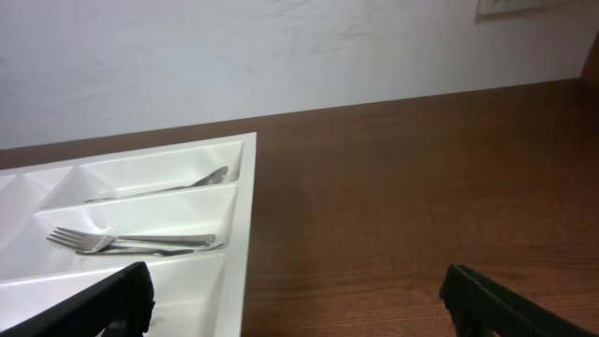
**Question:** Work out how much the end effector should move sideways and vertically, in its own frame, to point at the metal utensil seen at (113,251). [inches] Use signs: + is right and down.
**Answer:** -8.4, 6.3

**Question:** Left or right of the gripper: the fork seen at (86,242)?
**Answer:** left

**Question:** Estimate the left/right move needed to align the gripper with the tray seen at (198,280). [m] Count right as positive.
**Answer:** -0.090

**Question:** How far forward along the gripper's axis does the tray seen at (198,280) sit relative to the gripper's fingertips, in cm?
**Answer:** 13.4

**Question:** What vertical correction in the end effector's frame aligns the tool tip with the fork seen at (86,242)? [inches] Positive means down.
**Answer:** 6.3

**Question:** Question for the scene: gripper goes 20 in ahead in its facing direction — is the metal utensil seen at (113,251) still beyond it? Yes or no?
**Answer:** no

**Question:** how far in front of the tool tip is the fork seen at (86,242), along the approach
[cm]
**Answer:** 21.6

